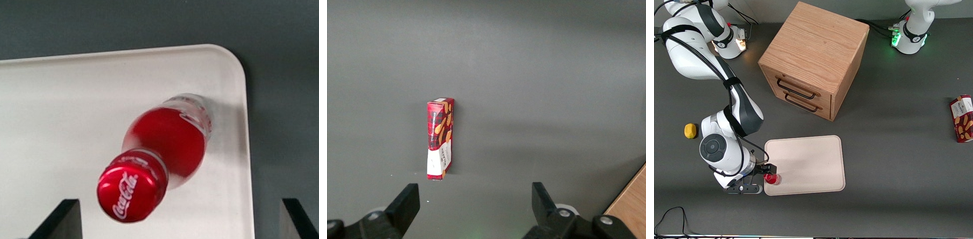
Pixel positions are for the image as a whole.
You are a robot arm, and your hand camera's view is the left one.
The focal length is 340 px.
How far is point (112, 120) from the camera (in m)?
0.332
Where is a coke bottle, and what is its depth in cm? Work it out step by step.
Pixel: (167, 141)
Opposite edges: (129, 127), (181, 184)
Size in pixels = sqrt((181 - 129)^2 + (184 - 127)^2) = 77 px
Physical size ≈ 4.7 cm
Depth = focal length * physical size / size in pixels = 340 * 4.7 / 77 = 20.8 cm
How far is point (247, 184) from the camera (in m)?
0.324
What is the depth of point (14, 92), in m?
0.338
